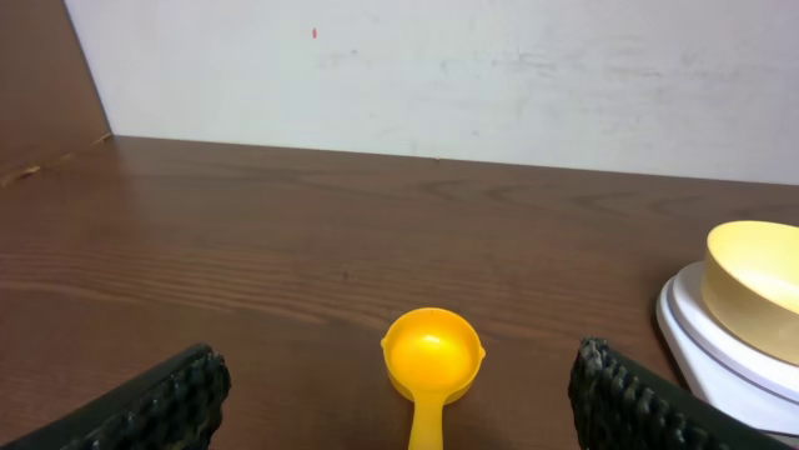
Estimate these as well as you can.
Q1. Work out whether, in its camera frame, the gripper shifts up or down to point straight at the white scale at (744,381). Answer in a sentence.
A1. Pointing the TCP at the white scale means moving it in the image down.

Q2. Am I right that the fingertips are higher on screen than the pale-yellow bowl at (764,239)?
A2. No.

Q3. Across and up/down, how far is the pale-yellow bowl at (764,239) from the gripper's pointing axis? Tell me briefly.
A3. Go 27.7cm right and 7.2cm down.

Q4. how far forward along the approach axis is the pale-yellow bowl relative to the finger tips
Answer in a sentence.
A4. The fingertips would draw level with the pale-yellow bowl after a forward move of 20.1cm.

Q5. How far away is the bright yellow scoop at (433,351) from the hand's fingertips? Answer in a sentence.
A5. The straight-line distance between the gripper tips and the bright yellow scoop at (433,351) is 19.1cm.

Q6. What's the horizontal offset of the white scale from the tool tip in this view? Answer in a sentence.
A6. Compared with the fingertips, the white scale sits off to the side by 22.2cm right.

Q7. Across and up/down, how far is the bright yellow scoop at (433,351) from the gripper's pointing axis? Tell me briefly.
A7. Go 2.2cm right and 12.7cm down.

